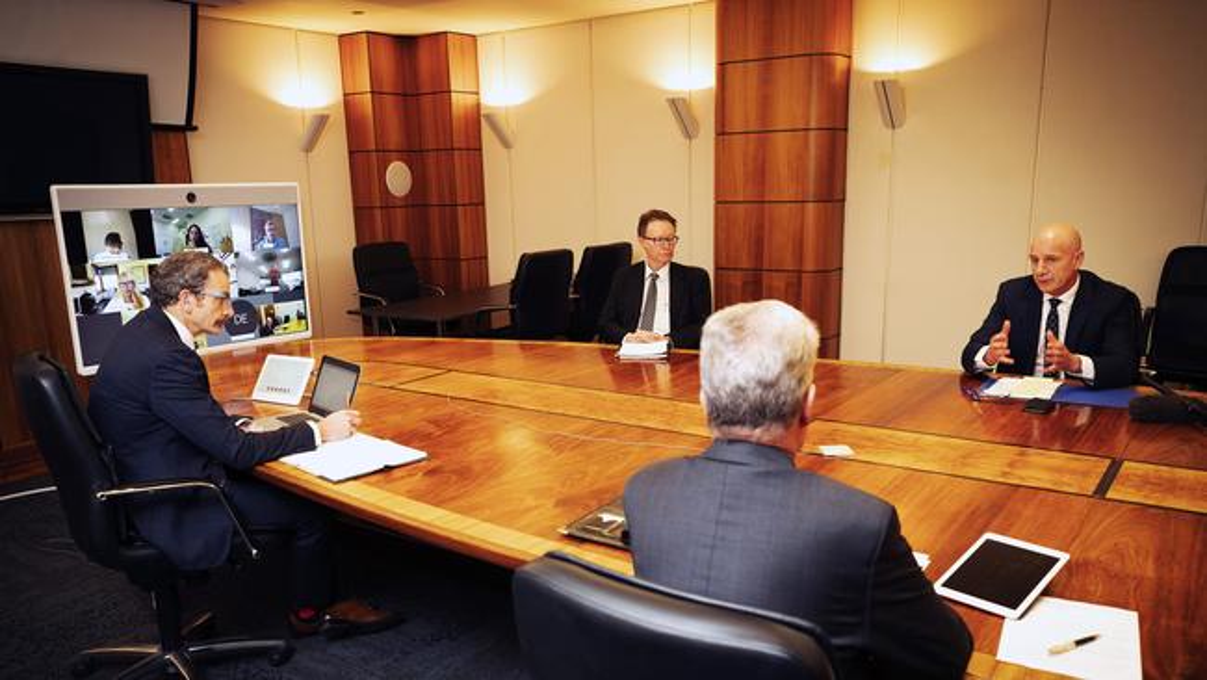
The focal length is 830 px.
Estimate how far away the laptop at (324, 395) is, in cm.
287.7
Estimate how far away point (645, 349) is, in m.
3.605
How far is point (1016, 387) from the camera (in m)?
2.801
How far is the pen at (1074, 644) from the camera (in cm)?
131.2
